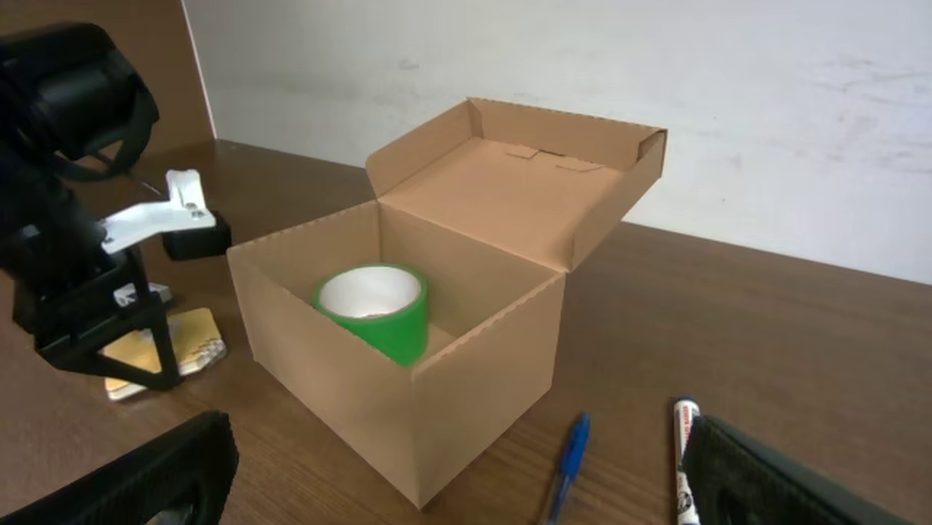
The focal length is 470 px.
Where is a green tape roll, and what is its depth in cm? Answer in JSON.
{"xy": [370, 298], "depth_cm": 38.6}
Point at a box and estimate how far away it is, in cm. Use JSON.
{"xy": [510, 183], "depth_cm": 40.3}
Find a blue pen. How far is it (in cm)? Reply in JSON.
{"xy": [571, 460], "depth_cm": 28.8}
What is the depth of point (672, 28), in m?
0.500
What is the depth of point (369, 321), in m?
0.335
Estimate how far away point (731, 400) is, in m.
0.342
